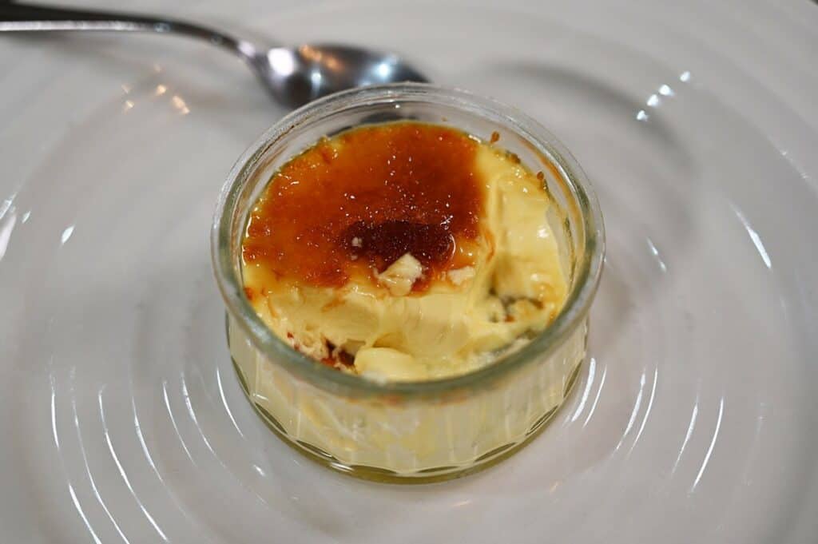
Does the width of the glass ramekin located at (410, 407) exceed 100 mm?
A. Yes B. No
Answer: B
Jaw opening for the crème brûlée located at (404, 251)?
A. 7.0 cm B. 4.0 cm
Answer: A
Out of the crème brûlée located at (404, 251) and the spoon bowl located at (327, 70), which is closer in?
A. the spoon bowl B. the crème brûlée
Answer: B
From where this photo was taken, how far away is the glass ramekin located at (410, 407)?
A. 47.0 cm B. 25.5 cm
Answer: B
